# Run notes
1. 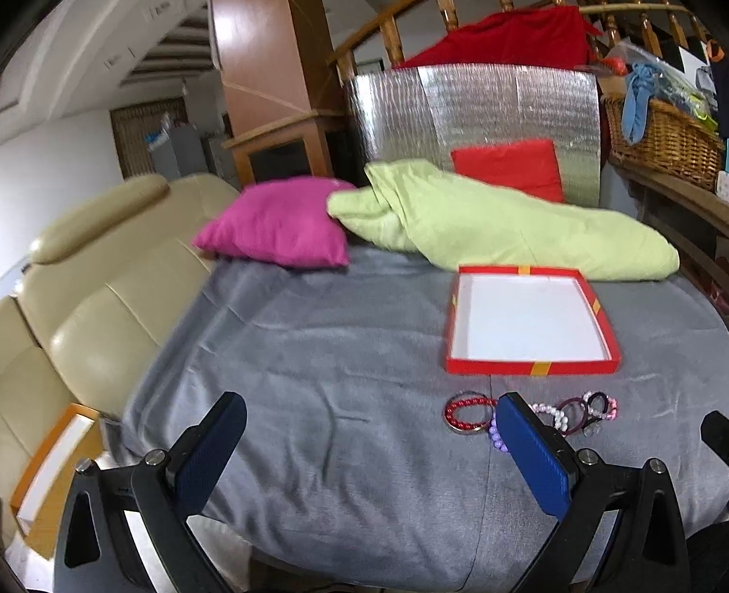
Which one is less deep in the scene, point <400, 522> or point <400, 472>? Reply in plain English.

Depth-wise, of point <400, 522> and point <400, 472>, the nearer is point <400, 522>.

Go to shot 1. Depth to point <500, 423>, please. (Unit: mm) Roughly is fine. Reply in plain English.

From where the picture was taken, point <500, 423> is about 103 mm away.

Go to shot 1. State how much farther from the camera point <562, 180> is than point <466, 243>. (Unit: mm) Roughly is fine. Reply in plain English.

The extra depth of point <562, 180> over point <466, 243> is 305 mm.

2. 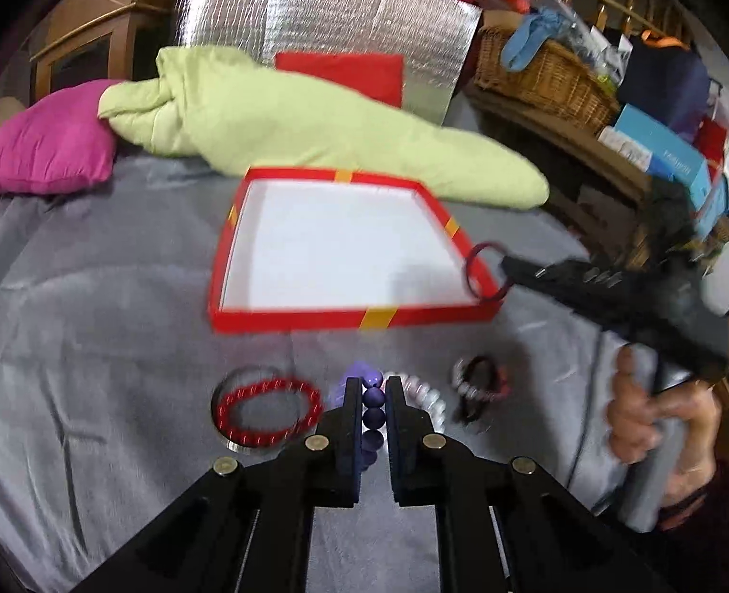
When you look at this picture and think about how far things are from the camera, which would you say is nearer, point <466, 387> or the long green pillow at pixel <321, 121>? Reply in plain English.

In the comparison between point <466, 387> and the long green pillow at pixel <321, 121>, the closer to the camera is point <466, 387>.

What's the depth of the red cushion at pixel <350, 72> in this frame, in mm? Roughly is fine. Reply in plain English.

The z-distance from the camera to the red cushion at pixel <350, 72> is 723 mm.

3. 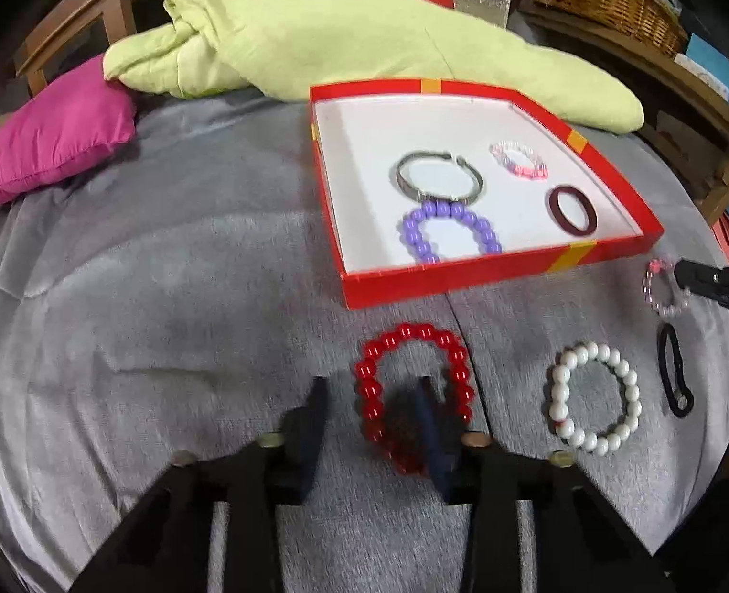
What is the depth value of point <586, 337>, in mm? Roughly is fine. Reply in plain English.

Point <586, 337> is at a depth of 131 mm.

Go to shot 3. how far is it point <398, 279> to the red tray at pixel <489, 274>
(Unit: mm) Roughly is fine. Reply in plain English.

Between point <398, 279> and the red tray at pixel <489, 274>, the distance is 50 mm.

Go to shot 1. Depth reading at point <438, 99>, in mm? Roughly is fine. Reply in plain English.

From where the picture was taken, point <438, 99> is about 918 mm away.

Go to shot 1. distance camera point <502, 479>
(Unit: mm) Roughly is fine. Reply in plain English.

Point <502, 479> lies at roughly 238 mm from the camera.

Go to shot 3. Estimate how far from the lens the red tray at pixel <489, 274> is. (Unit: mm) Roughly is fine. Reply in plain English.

The picture puts the red tray at pixel <489, 274> at a depth of 142 mm.

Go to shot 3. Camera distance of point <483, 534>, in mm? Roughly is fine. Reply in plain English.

The camera is separated from point <483, 534> by 42 mm.

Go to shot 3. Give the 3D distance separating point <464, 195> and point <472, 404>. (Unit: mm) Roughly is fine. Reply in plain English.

The 3D distance between point <464, 195> and point <472, 404> comes to 135 mm.

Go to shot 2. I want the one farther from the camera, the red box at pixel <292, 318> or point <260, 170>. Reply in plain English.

Of the two, the red box at pixel <292, 318> and point <260, 170>, the farther is point <260, 170>.

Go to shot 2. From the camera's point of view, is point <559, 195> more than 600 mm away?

Yes

